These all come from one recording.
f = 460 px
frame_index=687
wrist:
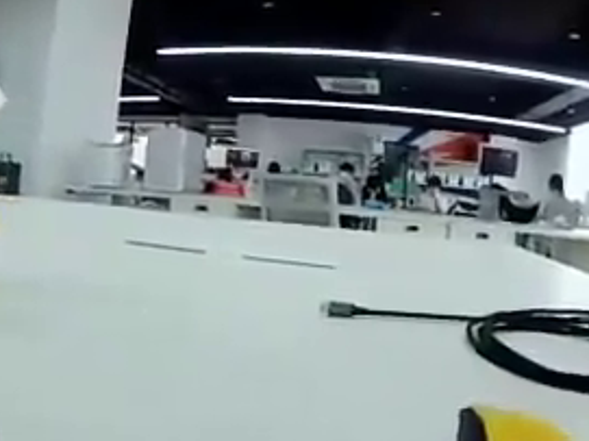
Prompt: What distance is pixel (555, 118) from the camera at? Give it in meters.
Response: 5.59

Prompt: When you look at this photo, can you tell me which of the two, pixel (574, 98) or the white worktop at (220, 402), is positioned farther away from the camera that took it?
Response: pixel (574, 98)

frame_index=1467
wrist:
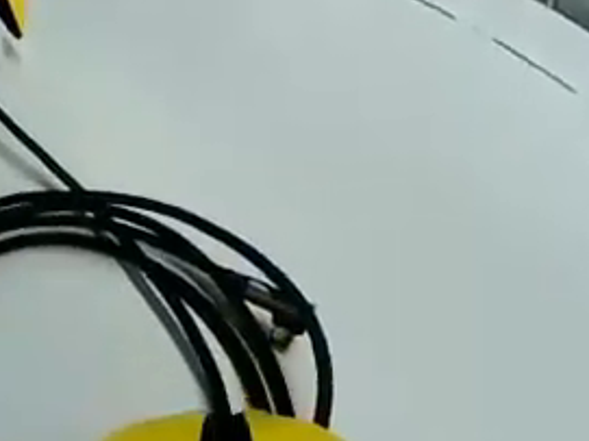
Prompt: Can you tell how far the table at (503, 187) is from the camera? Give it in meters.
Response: 0.25

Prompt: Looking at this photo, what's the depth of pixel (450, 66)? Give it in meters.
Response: 0.38

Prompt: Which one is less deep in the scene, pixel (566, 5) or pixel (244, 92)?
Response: pixel (244, 92)

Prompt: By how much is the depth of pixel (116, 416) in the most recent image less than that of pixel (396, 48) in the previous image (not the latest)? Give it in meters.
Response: 4.84

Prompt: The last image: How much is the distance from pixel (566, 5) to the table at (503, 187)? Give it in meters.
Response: 2.13

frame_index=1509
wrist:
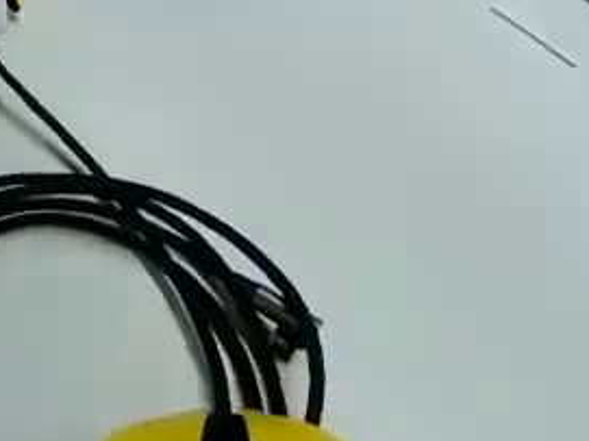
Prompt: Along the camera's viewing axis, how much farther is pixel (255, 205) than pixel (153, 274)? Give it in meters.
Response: 0.03

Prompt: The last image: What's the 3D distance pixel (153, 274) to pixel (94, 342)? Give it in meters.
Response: 0.03

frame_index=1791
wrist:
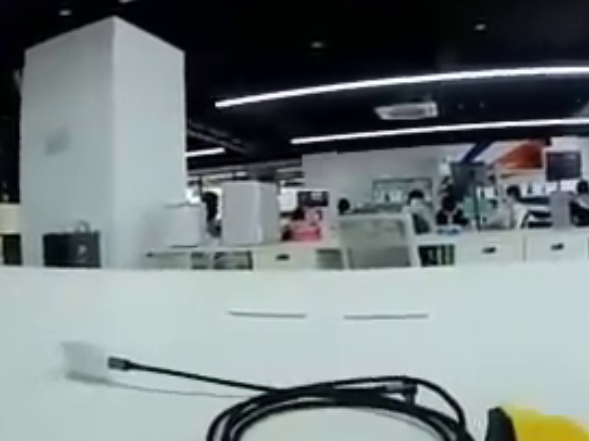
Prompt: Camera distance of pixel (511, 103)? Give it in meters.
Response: 5.64

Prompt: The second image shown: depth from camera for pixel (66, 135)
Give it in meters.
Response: 0.21

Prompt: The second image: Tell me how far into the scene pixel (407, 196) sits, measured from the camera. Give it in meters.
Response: 0.23

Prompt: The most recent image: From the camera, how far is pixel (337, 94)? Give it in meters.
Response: 5.38

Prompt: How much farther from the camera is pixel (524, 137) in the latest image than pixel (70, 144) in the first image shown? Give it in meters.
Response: 2.53

